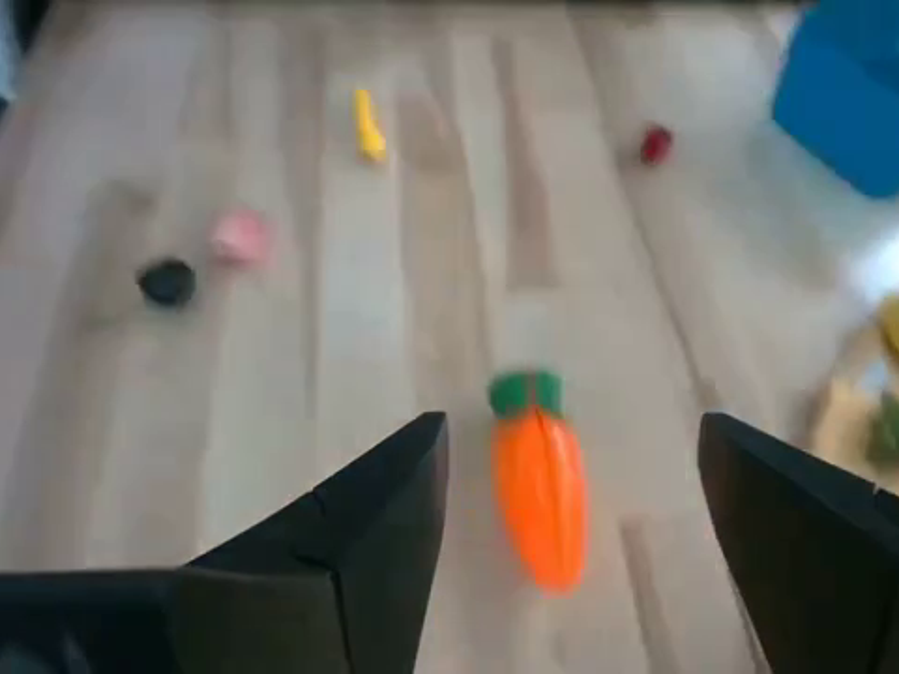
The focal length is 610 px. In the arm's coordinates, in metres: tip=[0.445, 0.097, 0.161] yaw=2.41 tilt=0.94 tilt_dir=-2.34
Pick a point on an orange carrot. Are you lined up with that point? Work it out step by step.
Orange carrot: at (540, 482)
Going straight down, the gripper lands at: (532, 604)
Gap right in the picture ≈ 0.001 m
Gap up in the picture ≈ 0.040 m
Picture right, in the arm's axes = (cos(yaw), sin(yaw)) = (cos(2.41), sin(2.41)) = (-0.744, 0.668)
Picture up, in the arm's axes = (-sin(yaw), cos(yaw)) = (-0.668, -0.744)
Move = gap right × picture right + gap up × picture up = 0.001 × (-0.744, 0.668) + 0.040 × (-0.668, -0.744) = (-0.027, -0.029) m
Target = tip + move = (0.445, 0.097) + (-0.027, -0.029) = (0.418, 0.068) m
Length of the move = √((-0.027)² + (-0.029)²) = 0.040 m
Lined up (within 0.02 m)? 0.040 ≥ 0.02, so no
